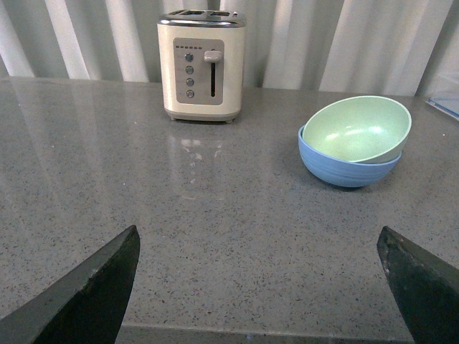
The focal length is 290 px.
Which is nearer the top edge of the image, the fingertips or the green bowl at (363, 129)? the green bowl at (363, 129)
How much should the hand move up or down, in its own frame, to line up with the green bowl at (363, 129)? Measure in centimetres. 8.3 cm down
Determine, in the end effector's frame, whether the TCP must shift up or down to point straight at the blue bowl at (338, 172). down
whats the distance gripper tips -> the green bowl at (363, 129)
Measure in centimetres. 38.9 cm
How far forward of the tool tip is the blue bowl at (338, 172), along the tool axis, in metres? 0.240 m
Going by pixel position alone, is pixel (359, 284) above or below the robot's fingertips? below
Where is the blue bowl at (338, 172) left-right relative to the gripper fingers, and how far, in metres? 0.131 m to the right
